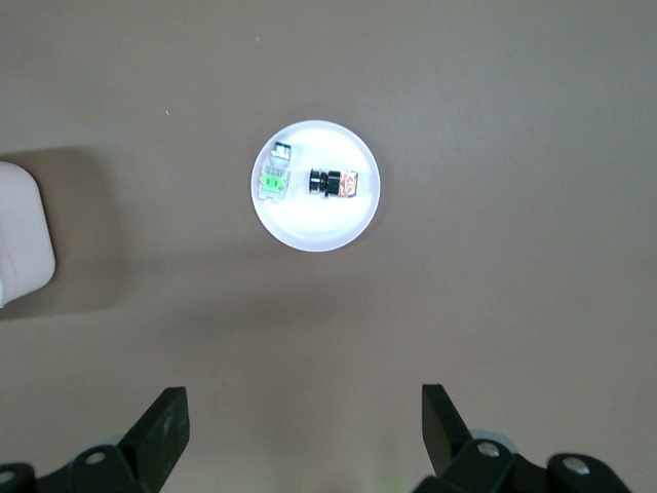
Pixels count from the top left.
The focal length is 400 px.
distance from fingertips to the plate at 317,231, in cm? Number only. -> 44
